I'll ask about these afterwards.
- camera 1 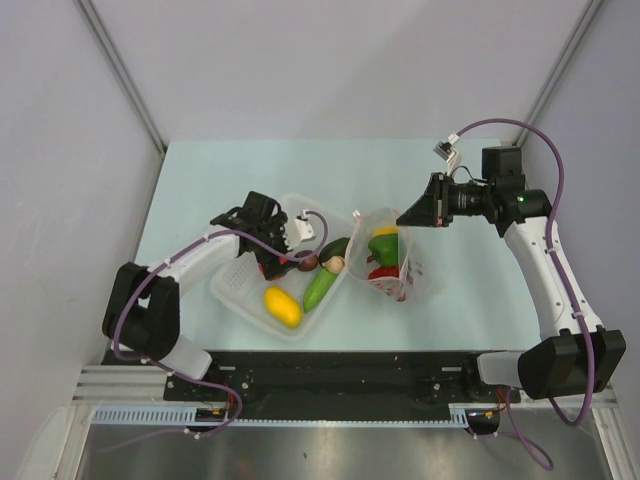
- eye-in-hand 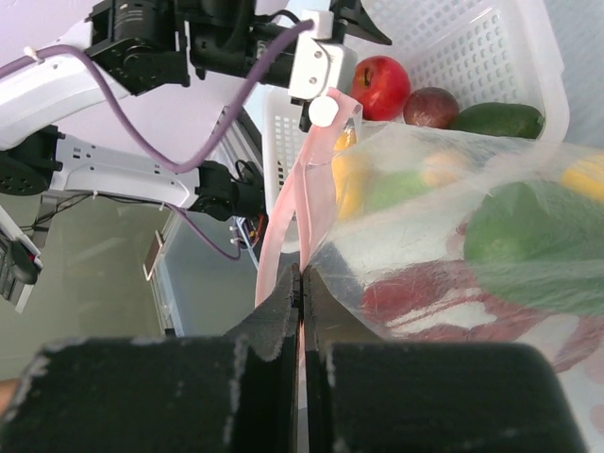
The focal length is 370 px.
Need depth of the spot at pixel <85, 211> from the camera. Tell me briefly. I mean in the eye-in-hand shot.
About 186.1 cm from the camera.

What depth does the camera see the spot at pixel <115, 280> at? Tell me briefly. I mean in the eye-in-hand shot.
Close to 182.7 cm.

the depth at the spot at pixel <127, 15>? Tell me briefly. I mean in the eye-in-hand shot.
I'd say 31.5 cm.

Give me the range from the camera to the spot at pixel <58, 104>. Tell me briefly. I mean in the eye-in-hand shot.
Maybe 36.9 cm.

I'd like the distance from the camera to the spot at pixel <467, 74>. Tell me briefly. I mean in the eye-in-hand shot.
It's about 41.9 cm away.

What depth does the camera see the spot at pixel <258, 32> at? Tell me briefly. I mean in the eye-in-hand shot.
About 33.8 cm.

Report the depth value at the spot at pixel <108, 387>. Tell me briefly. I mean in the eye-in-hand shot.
The depth is 3.1 cm.

